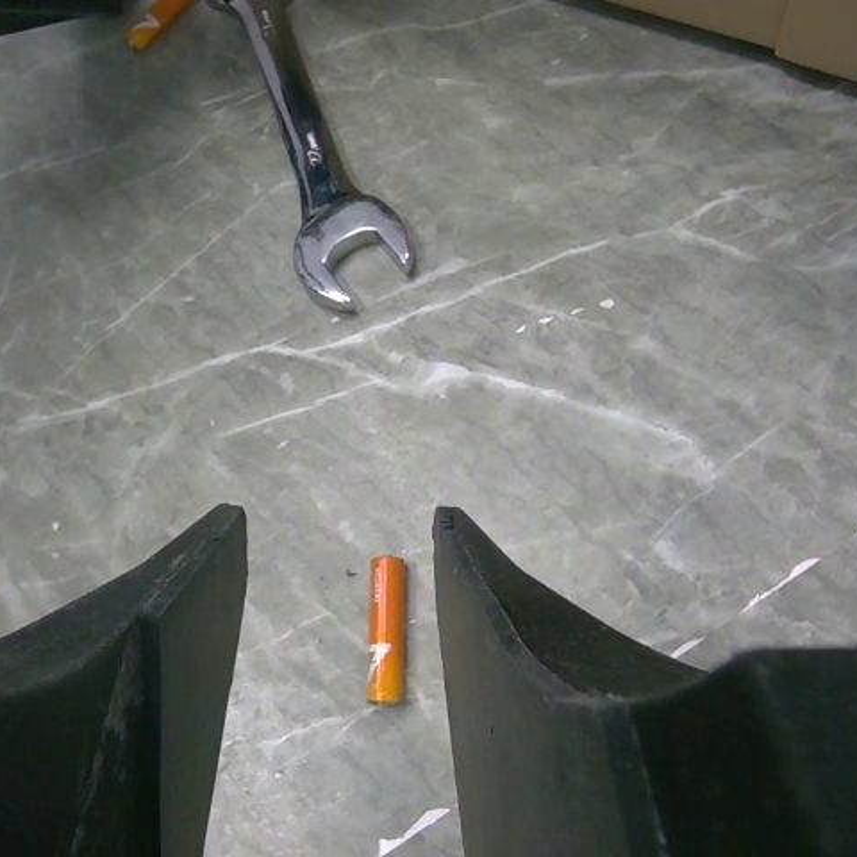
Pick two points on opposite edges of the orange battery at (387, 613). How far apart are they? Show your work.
Actual span ≈ 4.3 cm
Opposite edges: (385, 704), (389, 556)
Span in pixels = √((389 − 385)² + (704 − 556)²) = 148 px
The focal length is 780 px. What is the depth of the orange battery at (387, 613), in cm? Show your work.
Depth = focal length × actual span ÷ span in pixels = 780 × 4.3 ÷ 148 = 22.7 cm
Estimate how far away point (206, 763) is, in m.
0.111
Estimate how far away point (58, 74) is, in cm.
37.7
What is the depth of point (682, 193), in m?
0.269
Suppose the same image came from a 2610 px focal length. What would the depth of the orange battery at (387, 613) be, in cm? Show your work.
Depth = focal length × actual span ÷ span in pixels = 2610 × 4.3 ÷ 148 = 75.8 cm
